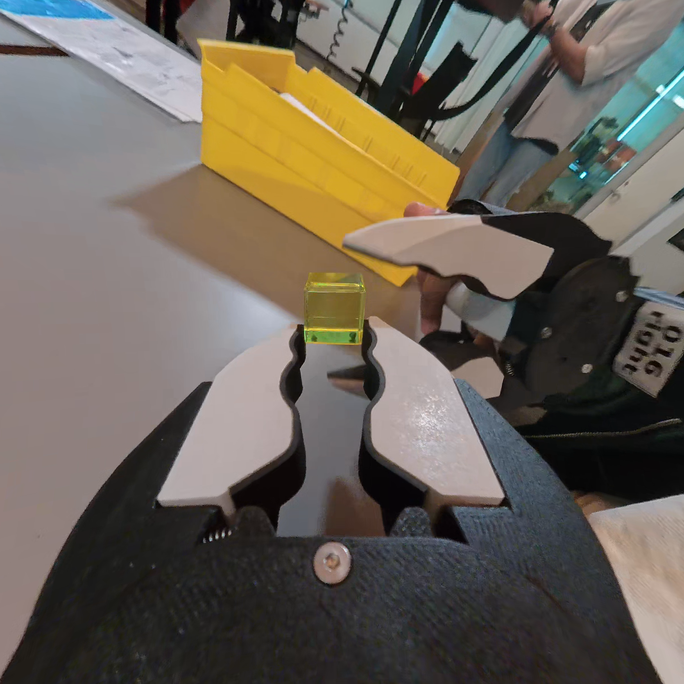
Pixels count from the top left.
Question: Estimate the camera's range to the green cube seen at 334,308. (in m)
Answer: Roughly 0.126 metres.

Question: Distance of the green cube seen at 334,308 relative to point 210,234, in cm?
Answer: 21.3 centimetres or so.

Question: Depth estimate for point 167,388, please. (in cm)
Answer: It's 18.0 centimetres away.

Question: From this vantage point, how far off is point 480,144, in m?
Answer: It's 3.180 metres away.

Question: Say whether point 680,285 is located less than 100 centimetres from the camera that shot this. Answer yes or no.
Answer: no

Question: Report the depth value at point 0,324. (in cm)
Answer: Its depth is about 16.1 centimetres.

